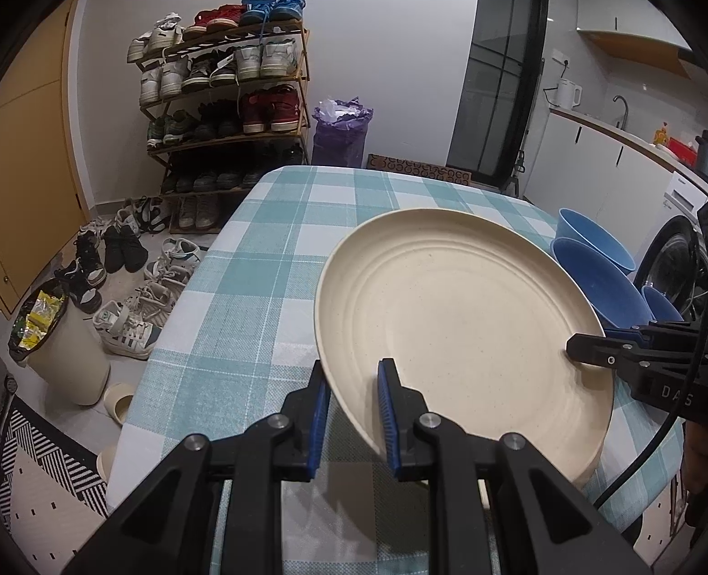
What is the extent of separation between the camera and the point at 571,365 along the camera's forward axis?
14.2 centimetres

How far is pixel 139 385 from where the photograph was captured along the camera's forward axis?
170 mm

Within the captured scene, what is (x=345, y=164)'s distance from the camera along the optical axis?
0.87 m

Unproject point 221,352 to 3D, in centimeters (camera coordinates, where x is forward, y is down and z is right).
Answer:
(21.0, 5.4, -11.1)

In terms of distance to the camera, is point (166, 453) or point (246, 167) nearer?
point (166, 453)

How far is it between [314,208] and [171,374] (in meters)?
0.31

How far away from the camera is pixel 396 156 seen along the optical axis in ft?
3.78

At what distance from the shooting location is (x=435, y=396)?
12.8 cm

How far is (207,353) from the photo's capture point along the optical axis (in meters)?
0.21

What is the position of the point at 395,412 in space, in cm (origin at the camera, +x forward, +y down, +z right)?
(8.3, 4.0, 1.3)

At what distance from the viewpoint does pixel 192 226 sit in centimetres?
110.1

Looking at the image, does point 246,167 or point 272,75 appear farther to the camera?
point 246,167

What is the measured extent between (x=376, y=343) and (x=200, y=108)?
3.951 feet

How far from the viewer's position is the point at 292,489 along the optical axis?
14.0 centimetres

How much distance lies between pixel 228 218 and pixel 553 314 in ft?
4.18

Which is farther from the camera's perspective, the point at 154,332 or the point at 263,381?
the point at 154,332

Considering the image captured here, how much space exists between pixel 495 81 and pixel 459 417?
210.2 centimetres
